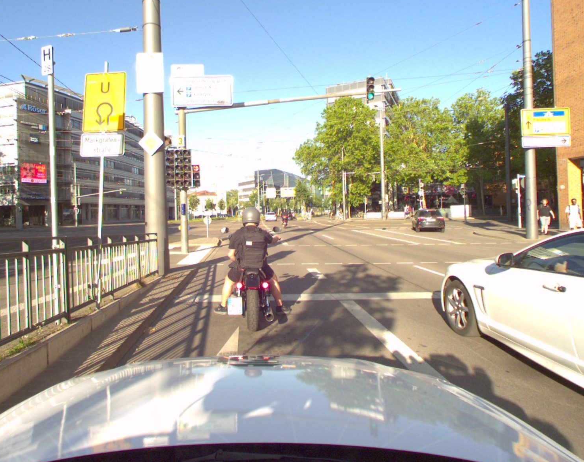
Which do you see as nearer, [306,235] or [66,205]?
[306,235]

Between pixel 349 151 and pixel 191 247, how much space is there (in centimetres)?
5060

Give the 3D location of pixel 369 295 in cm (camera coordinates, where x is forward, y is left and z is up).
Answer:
(715, -133, -113)

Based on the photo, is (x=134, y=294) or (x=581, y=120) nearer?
(x=134, y=294)

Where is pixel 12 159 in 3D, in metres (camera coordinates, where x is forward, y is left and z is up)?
(58.62, 47.38, 11.84)

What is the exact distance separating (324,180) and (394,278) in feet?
190

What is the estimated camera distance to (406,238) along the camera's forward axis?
20565 millimetres

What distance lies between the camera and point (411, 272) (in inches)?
391

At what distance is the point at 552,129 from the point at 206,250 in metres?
17.0

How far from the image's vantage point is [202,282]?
27.0 ft

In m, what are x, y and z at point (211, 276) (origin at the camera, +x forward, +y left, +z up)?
(8.96, 1.94, -1.06)

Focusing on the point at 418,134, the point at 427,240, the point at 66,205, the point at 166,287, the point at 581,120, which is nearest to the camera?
the point at 166,287

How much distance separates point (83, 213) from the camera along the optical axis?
72.9 metres

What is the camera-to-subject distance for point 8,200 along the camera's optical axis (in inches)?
2326

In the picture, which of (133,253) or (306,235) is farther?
(306,235)

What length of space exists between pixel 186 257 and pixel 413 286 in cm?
750

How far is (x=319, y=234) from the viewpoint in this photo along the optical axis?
24126 millimetres

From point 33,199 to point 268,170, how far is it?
4853 centimetres

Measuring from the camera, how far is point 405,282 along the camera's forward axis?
8.48m

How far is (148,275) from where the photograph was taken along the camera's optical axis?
7.36 meters

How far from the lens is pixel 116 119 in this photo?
5.05 metres

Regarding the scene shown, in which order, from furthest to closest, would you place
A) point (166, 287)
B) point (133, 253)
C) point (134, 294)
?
point (166, 287)
point (133, 253)
point (134, 294)

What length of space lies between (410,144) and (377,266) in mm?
56355
